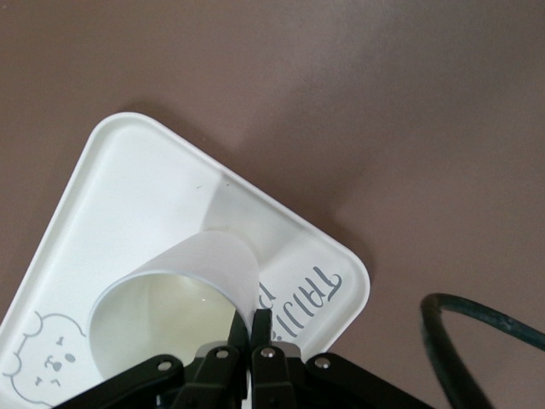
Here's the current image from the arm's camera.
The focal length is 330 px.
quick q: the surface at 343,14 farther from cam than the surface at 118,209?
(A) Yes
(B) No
(B) No

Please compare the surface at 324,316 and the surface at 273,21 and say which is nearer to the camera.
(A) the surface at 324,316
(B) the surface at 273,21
(B) the surface at 273,21

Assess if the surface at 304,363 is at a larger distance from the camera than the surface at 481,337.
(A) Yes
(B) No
(B) No

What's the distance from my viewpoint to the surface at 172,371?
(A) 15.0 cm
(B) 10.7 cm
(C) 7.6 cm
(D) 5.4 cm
(B) 10.7 cm

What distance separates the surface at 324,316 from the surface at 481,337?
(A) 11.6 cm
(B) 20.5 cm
(A) 11.6 cm

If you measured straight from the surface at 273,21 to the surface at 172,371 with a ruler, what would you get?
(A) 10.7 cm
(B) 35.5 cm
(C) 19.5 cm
(C) 19.5 cm

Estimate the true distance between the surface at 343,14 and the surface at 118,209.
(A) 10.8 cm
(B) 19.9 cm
(B) 19.9 cm

